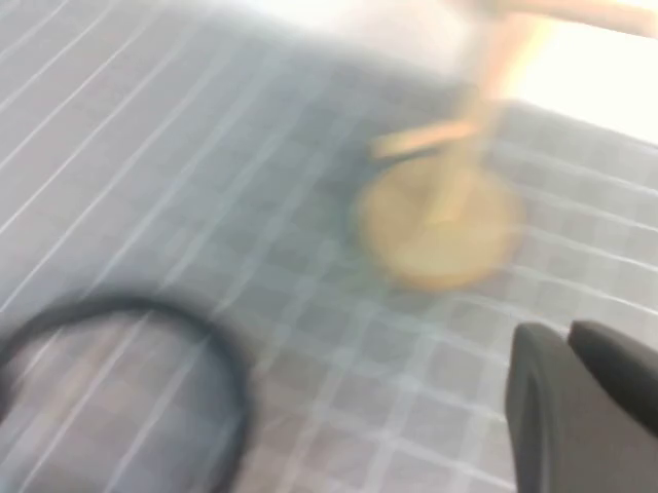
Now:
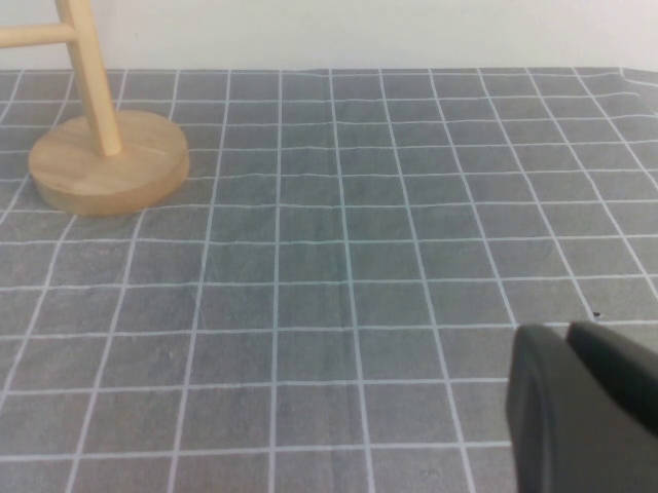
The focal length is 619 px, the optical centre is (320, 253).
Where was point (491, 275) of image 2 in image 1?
out of view
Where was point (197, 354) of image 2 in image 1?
out of view
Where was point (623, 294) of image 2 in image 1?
out of view
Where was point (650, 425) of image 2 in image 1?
on the gripper
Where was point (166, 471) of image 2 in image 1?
out of view
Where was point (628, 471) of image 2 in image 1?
on the gripper
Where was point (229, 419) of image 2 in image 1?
out of view
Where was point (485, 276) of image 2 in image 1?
out of view
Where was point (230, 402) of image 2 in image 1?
out of view
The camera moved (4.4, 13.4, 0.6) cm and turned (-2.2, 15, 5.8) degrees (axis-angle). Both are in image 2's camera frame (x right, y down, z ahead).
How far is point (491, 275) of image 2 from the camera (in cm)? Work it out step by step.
In image 1: out of view, so can't triangulate
Depth ≈ 35.6 cm
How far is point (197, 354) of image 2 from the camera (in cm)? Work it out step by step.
In image 1: out of view, so can't triangulate
Depth ≈ 30.3 cm
